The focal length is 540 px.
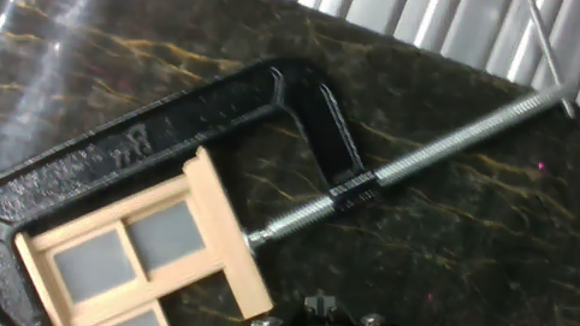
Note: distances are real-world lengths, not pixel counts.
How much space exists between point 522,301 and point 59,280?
0.351 metres

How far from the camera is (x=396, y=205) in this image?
1.380 ft

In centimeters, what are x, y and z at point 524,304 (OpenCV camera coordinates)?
(18.6, 11.3, 42.2)

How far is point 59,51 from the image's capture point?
42.0 cm

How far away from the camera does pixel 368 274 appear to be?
0.421 metres

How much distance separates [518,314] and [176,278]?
0.874 ft

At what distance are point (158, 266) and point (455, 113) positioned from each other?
0.256 meters

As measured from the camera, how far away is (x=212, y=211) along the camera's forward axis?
400 millimetres

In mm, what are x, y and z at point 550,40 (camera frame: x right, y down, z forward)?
(210, -99, 424)

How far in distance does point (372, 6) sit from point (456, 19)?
6.8 centimetres

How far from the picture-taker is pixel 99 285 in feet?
1.339

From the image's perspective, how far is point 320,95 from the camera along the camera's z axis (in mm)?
405

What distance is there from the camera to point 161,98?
41.9 cm

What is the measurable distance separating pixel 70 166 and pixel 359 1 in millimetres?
249

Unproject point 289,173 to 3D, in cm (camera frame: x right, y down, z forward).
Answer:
(0.0, 0.8, 42.0)

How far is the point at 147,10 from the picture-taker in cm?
42.0

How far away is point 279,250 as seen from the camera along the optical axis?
1.378 feet

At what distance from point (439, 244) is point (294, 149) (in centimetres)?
13.7
